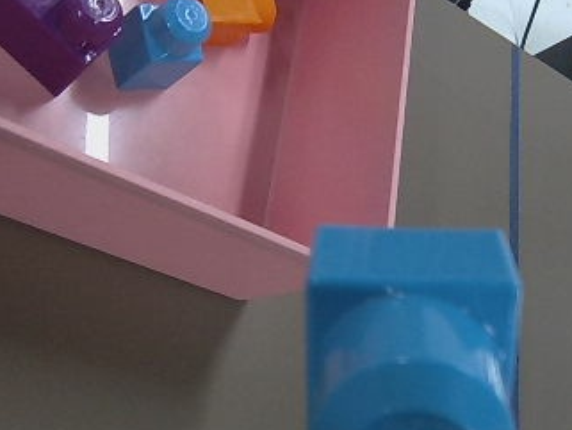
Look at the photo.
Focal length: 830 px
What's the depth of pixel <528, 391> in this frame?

about 57.2 centimetres

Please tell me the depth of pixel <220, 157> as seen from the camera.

about 46.4 centimetres

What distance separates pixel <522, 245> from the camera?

about 61.3 centimetres

